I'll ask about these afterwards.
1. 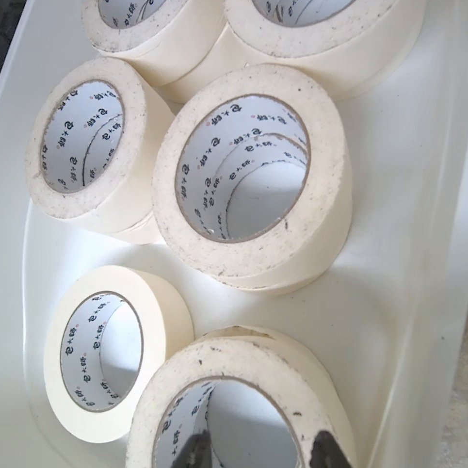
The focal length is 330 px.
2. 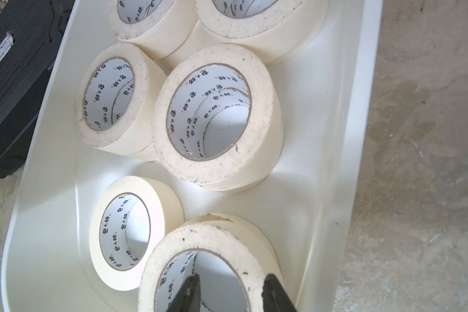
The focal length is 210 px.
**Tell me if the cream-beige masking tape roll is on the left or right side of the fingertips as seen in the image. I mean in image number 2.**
left

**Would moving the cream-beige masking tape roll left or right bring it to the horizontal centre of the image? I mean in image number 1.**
right

